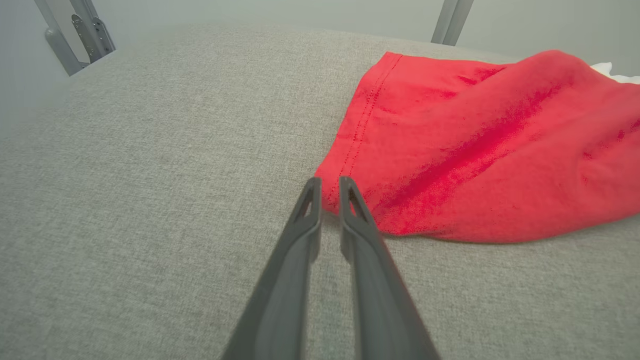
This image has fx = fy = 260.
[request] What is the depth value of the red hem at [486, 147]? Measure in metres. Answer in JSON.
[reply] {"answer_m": 0.174}
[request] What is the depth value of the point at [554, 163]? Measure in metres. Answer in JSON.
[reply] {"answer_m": 0.156}
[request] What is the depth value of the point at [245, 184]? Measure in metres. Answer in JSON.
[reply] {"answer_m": 0.168}
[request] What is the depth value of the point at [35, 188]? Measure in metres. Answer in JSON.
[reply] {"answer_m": 0.160}
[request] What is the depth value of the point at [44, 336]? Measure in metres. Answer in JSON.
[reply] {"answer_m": 0.117}
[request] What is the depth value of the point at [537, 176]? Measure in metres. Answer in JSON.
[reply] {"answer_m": 0.155}
